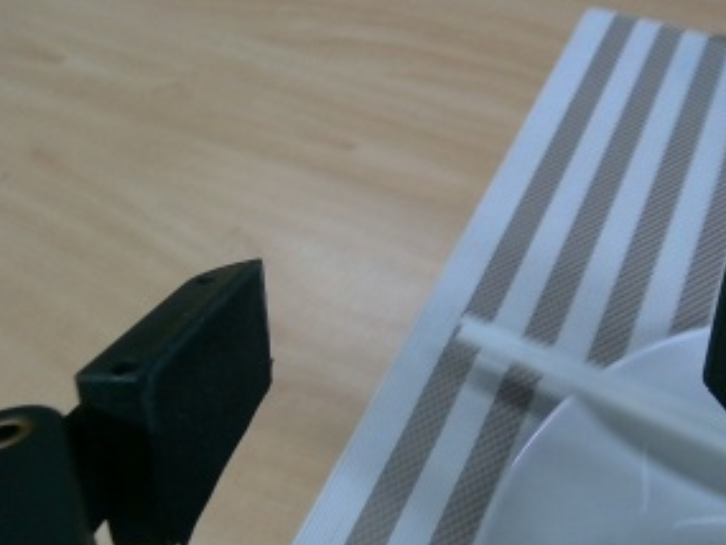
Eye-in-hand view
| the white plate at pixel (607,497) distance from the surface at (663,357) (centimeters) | 4.6 |
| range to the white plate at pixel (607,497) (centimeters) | 15.3 |
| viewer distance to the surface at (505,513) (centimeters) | 15.0 |
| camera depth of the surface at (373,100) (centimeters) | 26.0 |
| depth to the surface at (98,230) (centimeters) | 24.9 |
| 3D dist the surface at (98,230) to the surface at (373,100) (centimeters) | 13.2 |
